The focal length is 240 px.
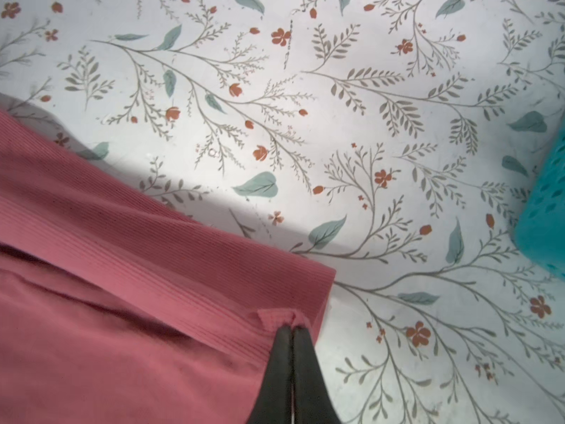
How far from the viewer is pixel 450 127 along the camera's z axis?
183 mm

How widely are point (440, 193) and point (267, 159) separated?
0.14 meters

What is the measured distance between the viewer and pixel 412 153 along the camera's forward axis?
0.18 m

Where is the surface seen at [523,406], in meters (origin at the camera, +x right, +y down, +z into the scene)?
(0.161, 0.121, 0.152)

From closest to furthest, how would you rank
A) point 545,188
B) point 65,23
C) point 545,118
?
point 545,188 < point 545,118 < point 65,23

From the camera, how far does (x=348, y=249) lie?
0.17 m

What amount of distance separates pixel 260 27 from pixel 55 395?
0.28 meters

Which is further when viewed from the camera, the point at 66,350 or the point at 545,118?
the point at 545,118

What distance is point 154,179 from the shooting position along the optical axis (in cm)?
18.4

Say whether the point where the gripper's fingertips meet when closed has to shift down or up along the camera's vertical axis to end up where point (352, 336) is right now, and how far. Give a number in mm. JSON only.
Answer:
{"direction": "down", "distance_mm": 31}

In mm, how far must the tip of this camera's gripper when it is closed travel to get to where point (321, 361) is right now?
83

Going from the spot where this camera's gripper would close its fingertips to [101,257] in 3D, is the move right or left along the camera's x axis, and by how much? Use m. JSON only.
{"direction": "left", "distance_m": 0.099}

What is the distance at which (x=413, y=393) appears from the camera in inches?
6.12

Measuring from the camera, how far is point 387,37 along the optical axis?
198mm

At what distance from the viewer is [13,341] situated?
0.518 ft

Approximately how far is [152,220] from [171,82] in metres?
0.11

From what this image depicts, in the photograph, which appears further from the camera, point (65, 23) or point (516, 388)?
point (65, 23)

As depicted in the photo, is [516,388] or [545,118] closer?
[516,388]

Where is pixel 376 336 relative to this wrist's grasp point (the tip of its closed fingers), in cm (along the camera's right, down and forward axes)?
(6.2, 3.2, 6.6)

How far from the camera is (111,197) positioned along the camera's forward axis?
6.89 inches

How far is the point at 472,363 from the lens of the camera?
15.7 cm

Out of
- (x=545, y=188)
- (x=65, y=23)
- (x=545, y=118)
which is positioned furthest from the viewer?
(x=65, y=23)

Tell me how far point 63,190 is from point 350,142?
208 mm

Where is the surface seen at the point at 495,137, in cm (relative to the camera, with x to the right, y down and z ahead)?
(17.2, -5.6, 18.1)

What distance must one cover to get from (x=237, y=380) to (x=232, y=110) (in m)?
0.18

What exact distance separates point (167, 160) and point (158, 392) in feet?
0.48

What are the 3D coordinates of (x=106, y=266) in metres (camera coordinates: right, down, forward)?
(-0.093, 0.027, 0.130)
